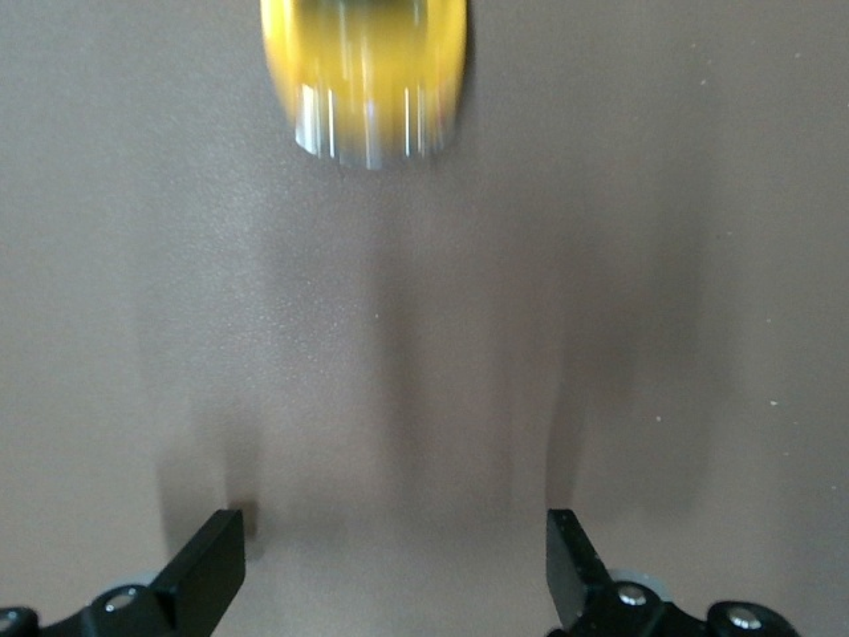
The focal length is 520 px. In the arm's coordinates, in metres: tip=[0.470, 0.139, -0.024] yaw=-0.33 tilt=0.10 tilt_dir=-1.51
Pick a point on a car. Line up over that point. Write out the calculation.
Car: at (365, 80)
Spot straight below the gripper: (396, 518)
Error right in the image ≈ -0.004 m
Error up in the image ≈ 0.128 m
Image right, in the arm's axes = (cos(yaw), sin(yaw)) = (cos(-0.33), sin(-0.33)) = (0.946, -0.324)
Image up, in the arm's axes = (-sin(yaw), cos(yaw)) = (0.324, 0.946)
Move = error right · image right + error up · image up = -0.004 · (0.946, -0.324) + 0.128 · (0.324, 0.946) = (0.038, 0.122) m
Target = tip + move = (0.470, 0.139) + (0.038, 0.122) = (0.508, 0.261) m
Distance to move = √(0.038² + 0.122²) = 0.128 m
Lined up before moving (within 0.02 m)? 0.128 ≥ 0.02, so no
